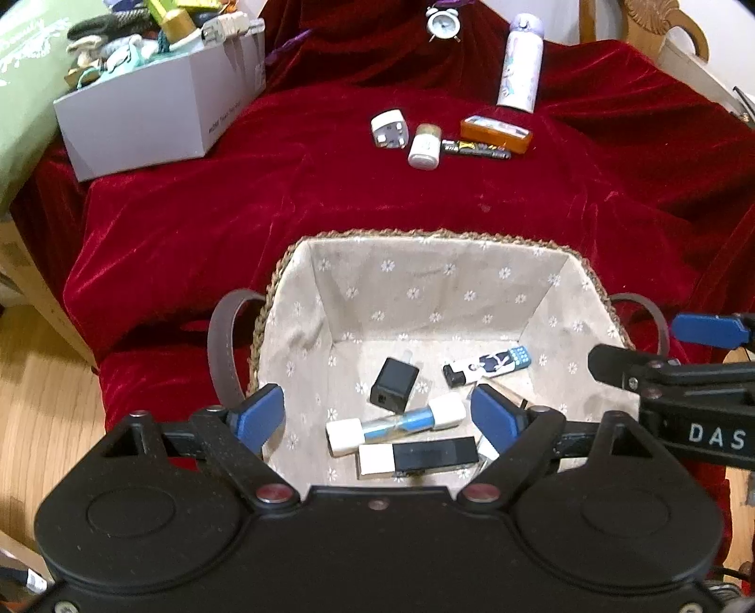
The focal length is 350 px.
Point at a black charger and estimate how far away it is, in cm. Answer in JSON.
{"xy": [394, 385], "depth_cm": 23.4}
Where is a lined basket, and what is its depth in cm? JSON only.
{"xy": [439, 264], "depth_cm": 25.2}
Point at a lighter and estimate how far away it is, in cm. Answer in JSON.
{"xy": [486, 366], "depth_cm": 26.9}
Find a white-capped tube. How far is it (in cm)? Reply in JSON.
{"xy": [397, 422], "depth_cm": 23.1}
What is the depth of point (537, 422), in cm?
8.9
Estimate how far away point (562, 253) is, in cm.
25.1
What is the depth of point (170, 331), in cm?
24.8
